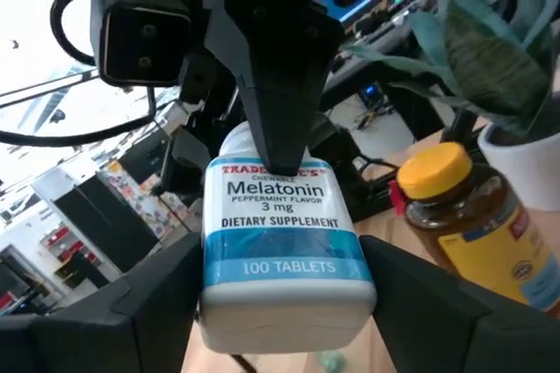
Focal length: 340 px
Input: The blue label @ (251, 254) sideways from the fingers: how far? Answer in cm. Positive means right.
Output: -1.0
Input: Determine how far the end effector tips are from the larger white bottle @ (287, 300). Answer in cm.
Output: 2.7
